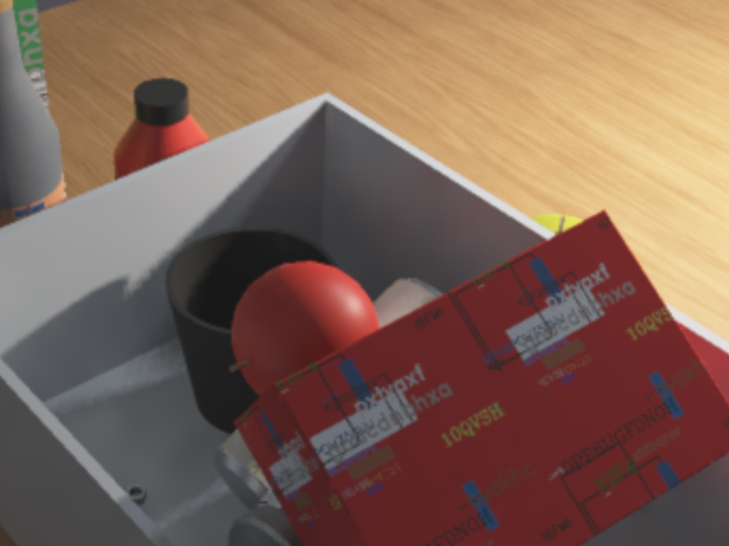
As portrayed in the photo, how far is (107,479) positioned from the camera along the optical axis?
0.529 m

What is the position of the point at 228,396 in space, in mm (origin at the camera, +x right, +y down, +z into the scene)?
(-69, 62, 692)

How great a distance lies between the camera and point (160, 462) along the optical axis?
697mm

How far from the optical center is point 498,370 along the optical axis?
52.8 cm

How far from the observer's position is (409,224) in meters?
0.746

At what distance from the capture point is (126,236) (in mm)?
707

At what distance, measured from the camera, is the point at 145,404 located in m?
0.730

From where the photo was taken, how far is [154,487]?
68.3 cm

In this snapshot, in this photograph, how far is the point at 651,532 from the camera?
68.1cm

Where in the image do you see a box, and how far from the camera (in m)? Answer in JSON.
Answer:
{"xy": [487, 434], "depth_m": 0.519}

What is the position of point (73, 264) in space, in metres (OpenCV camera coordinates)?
(-0.149, -0.004, 0.691)
